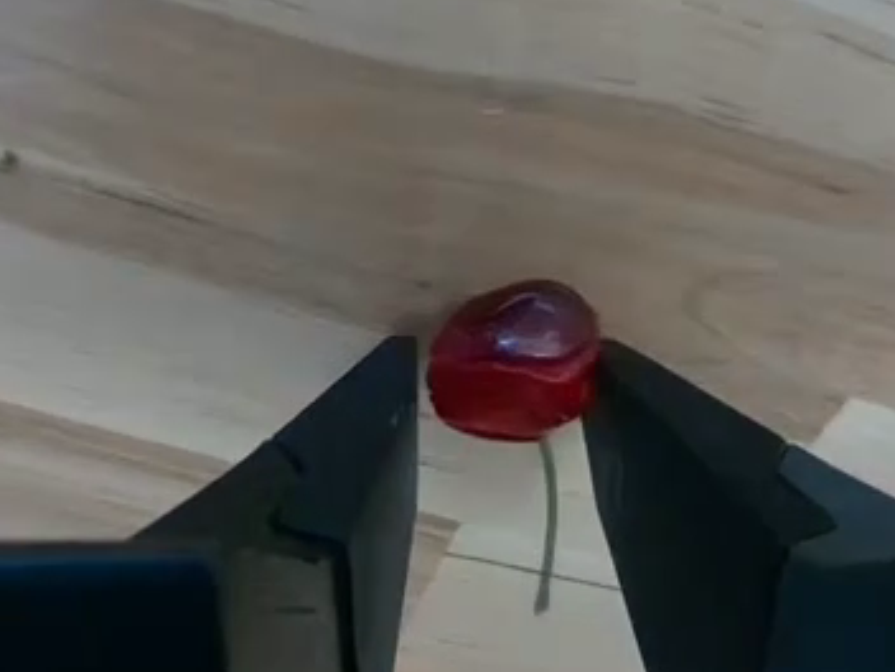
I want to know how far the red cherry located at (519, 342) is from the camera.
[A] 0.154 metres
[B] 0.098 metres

B

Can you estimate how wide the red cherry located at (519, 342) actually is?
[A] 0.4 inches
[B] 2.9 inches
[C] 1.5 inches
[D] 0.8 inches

D

